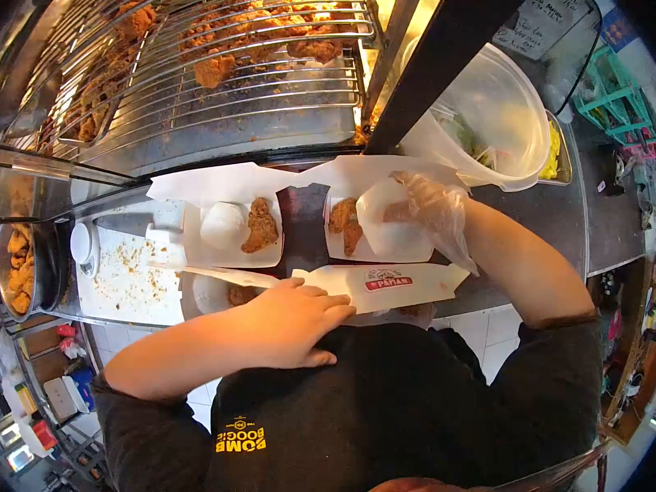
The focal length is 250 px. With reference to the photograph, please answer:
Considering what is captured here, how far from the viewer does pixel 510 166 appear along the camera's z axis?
33.8cm

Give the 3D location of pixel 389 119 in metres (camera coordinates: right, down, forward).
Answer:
(0.078, -0.159, 0.283)

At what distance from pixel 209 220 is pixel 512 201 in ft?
2.098

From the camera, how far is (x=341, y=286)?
0.347m

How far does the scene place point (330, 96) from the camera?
13.26 inches

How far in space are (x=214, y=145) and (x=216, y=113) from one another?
0.197 feet

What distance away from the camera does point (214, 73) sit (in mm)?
250

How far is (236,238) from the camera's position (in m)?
0.439

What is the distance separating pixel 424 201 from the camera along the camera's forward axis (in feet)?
0.820

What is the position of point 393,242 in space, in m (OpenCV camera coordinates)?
(0.080, -0.004, 0.298)

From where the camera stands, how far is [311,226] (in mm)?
470

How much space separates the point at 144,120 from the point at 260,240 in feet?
1.088

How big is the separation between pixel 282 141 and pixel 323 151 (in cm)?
6.3

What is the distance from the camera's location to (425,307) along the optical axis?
0.418 meters

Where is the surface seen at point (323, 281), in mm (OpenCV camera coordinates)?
(-6, 51, 359)

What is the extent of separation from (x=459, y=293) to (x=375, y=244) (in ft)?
0.774

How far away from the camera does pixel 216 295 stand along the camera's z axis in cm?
41.9

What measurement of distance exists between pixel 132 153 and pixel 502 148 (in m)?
0.759
